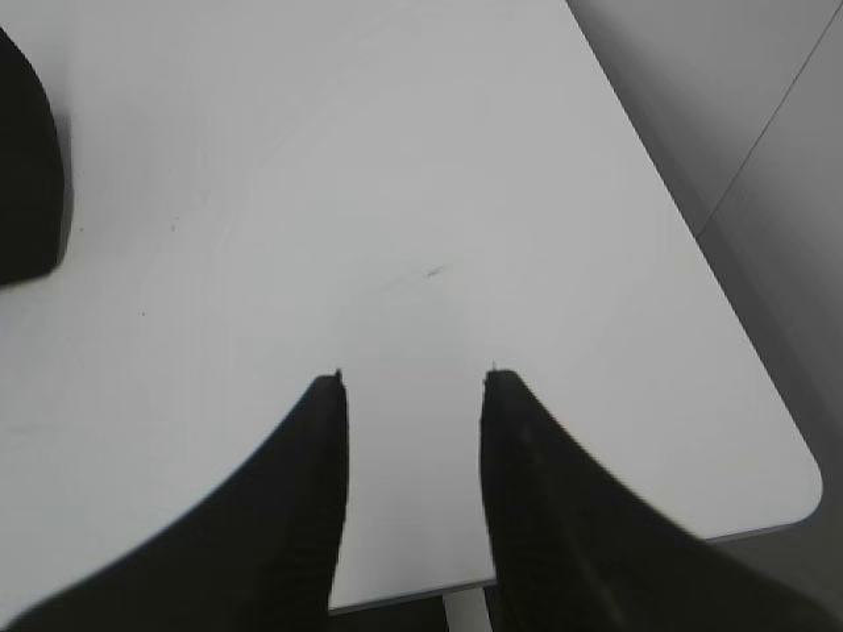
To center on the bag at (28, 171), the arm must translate left.
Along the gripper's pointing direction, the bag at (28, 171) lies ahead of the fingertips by 10.5 in.
